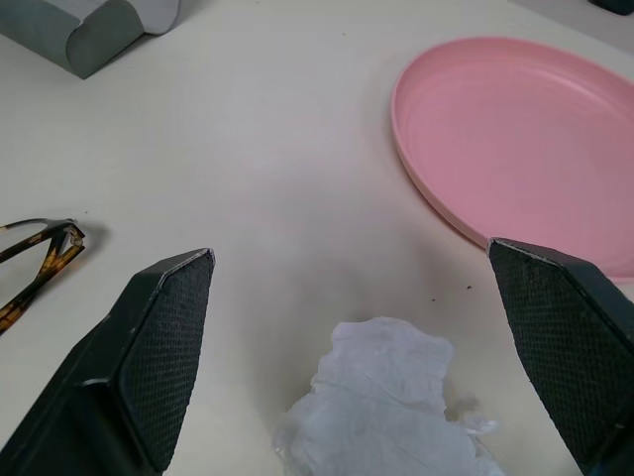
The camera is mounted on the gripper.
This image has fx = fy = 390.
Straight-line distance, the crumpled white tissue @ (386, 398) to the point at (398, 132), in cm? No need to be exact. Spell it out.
Sixteen centimetres
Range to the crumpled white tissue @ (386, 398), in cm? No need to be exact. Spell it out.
Twelve centimetres
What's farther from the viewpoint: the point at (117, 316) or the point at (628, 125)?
The point at (628, 125)
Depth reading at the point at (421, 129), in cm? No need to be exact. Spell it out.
Twenty-five centimetres
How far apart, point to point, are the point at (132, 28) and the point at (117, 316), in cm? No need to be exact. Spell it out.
Twenty-six centimetres
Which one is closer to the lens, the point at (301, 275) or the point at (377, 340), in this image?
The point at (377, 340)
